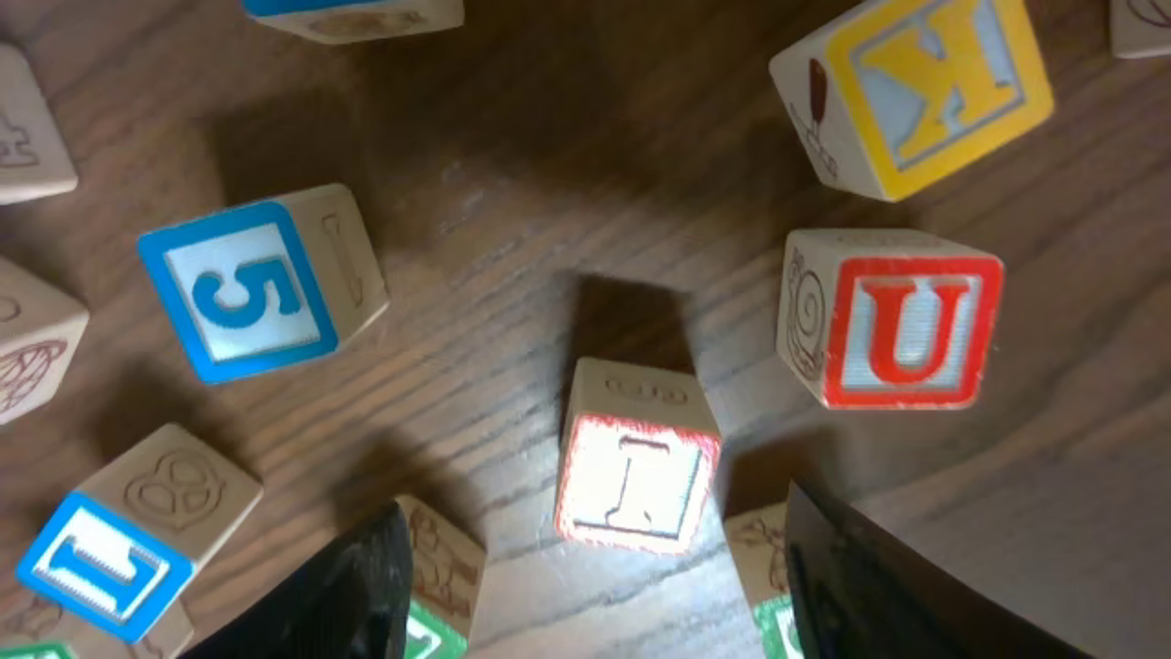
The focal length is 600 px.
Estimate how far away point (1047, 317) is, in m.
0.139
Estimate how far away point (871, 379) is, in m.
0.112
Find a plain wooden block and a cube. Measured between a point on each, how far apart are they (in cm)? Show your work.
Plain wooden block: pixel (641, 442), depth ≈ 11.7 cm
Cube: pixel (139, 528), depth ≈ 12.6 cm
Gap in the image plane ≈ 10.8 cm
Depth gap = 12.6 − 11.7 = 0.9 cm
Total distance = √(gap in the image plane² + depth gap²) = √(10.8² + 0.9²) = 10.8 cm
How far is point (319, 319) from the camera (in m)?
0.110
